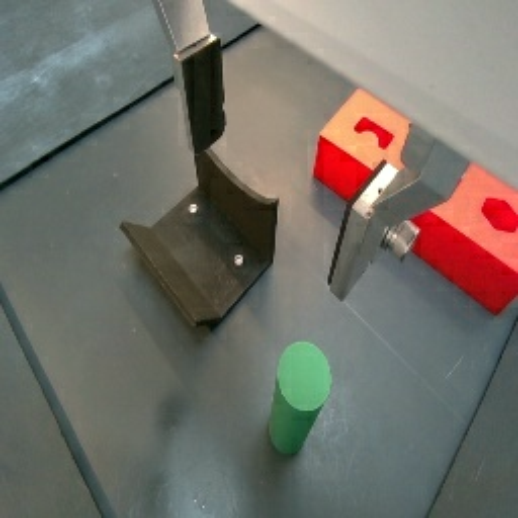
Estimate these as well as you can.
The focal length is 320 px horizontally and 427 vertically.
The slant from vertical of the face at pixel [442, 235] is 1°.
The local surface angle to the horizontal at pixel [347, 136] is 0°.
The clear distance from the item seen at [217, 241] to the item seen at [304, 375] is 0.082 meters.
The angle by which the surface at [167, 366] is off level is 0°.
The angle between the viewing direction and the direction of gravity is 35°.
